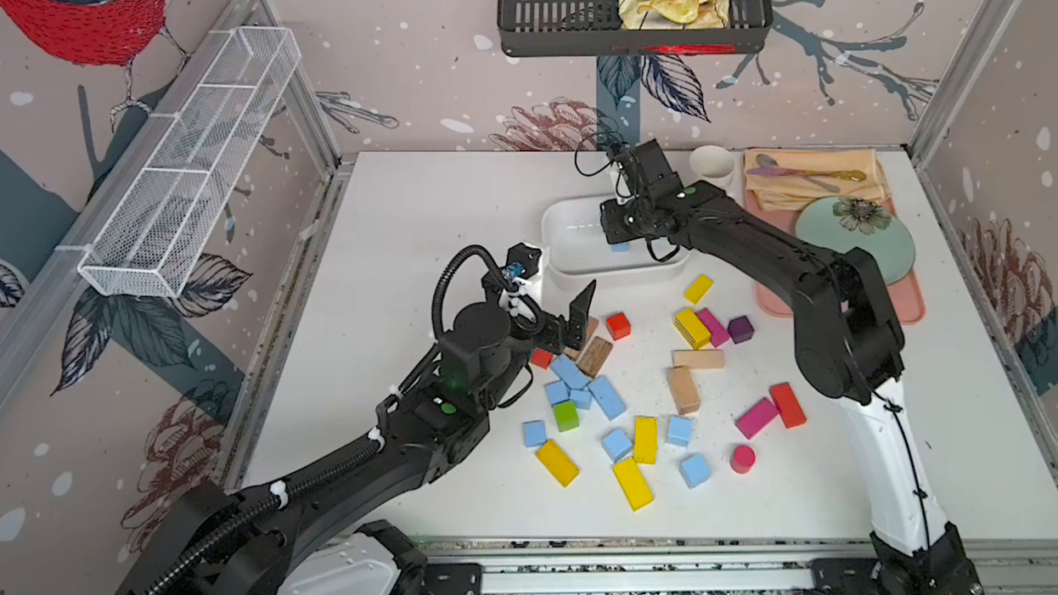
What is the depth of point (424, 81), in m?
1.147
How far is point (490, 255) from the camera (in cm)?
63.0
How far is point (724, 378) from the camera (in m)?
0.932
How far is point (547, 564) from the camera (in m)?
0.775
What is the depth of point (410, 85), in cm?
114.3
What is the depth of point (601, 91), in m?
1.163
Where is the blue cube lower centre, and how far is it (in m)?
(616, 442), 0.855 m
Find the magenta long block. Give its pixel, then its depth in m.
(754, 418), 0.882 m
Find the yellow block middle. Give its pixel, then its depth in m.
(646, 434), 0.869 m
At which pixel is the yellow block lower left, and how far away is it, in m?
(555, 461), 0.848 m
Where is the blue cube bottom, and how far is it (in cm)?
(695, 470), 83.2 cm
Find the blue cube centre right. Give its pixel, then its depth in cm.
(680, 429), 87.5 cm
